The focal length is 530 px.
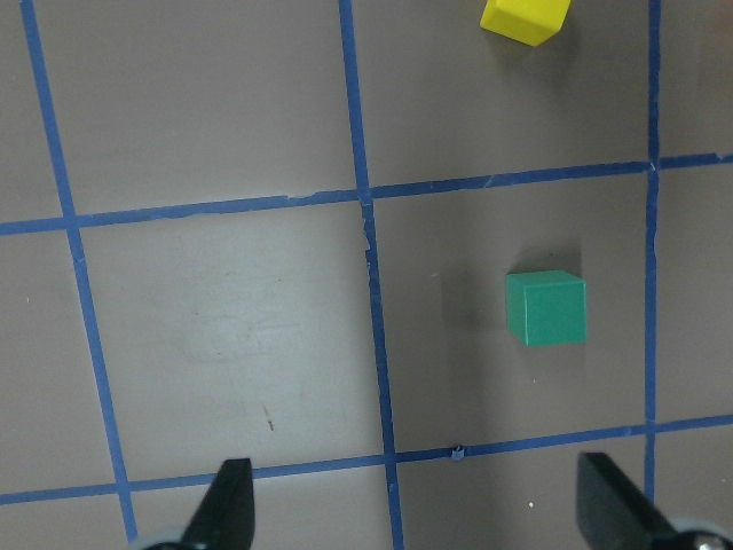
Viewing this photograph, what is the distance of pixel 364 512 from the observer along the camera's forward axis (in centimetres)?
48.7

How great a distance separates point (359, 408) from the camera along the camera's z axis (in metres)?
0.468

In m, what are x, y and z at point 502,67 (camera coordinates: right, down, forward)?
(0.105, -0.166, 0.419)

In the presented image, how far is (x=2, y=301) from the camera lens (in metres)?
0.436

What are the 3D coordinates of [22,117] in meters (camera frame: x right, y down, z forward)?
(-0.269, -0.124, 0.409)

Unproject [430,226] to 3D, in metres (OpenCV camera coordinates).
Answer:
(0.050, -0.042, 0.440)

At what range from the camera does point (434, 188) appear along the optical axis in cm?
43.5

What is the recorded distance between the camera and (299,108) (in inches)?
16.45

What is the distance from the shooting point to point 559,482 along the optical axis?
0.490 metres

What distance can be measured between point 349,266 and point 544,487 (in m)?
0.274

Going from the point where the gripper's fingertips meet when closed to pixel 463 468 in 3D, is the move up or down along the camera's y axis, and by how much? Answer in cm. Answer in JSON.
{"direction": "down", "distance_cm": 11.6}

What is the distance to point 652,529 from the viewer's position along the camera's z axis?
0.109m

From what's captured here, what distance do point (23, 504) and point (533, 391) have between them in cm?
46.5

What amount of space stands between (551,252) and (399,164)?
149 mm

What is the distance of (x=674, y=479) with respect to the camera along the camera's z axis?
0.495 metres

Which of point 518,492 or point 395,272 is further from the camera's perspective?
point 518,492

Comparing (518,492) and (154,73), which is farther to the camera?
(518,492)

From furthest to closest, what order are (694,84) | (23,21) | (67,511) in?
(67,511)
(694,84)
(23,21)

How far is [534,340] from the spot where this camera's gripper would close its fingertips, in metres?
0.275

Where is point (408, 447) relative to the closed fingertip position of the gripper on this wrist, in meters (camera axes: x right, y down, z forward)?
(0.022, 0.095, 0.316)

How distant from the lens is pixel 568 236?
447mm

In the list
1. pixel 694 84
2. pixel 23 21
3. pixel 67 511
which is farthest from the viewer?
pixel 67 511

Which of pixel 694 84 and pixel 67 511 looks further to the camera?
pixel 67 511

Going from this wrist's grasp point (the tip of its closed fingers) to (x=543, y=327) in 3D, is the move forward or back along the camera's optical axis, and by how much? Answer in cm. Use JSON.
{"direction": "forward", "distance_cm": 24.8}

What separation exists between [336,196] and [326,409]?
18.5cm

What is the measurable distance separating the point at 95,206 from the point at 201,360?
0.151 metres

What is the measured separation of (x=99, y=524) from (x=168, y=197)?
303 millimetres
